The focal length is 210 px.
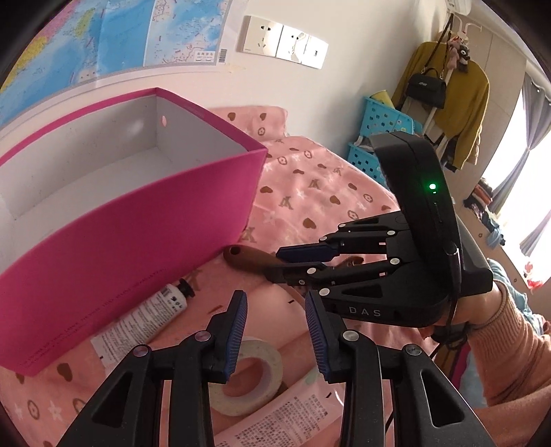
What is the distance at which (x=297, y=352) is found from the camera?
0.154m

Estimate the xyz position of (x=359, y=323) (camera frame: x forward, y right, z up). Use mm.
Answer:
(178, 78, -76)

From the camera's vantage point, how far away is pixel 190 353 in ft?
0.219

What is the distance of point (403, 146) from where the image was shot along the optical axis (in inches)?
3.10

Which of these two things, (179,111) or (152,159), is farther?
(152,159)

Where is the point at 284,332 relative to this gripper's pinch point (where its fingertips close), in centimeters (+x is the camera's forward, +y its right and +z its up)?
(2.1, 0.7, -3.5)

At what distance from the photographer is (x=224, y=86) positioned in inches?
12.27

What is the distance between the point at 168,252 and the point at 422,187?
0.160m

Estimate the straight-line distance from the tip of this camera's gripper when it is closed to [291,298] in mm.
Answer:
59

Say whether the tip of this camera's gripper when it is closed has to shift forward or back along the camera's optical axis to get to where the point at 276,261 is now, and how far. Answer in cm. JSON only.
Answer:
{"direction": "forward", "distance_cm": 5.9}

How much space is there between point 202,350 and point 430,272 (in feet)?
0.429

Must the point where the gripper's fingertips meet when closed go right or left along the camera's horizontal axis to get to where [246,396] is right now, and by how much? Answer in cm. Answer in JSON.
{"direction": "left", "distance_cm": 2.0}

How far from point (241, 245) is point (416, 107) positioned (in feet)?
3.820

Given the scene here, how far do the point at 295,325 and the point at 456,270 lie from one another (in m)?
0.124

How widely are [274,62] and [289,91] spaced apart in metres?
0.097

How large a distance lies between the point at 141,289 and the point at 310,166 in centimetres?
31.9

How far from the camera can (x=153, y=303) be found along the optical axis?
0.439ft

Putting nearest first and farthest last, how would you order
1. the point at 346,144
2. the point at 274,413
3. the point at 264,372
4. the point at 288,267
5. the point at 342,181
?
1. the point at 274,413
2. the point at 264,372
3. the point at 288,267
4. the point at 342,181
5. the point at 346,144

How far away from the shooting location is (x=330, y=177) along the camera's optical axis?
344 millimetres

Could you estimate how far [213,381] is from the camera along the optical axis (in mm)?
66

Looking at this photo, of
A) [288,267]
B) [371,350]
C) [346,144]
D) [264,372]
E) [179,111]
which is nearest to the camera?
[371,350]

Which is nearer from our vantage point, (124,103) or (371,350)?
(371,350)

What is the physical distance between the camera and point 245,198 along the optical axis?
166 mm

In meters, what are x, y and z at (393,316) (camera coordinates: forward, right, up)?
(0.104, 0.068, -0.043)

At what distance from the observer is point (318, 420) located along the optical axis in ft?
0.348

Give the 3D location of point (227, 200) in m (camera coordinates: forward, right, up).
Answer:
(0.150, -0.036, 0.030)

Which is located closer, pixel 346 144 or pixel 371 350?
pixel 371 350
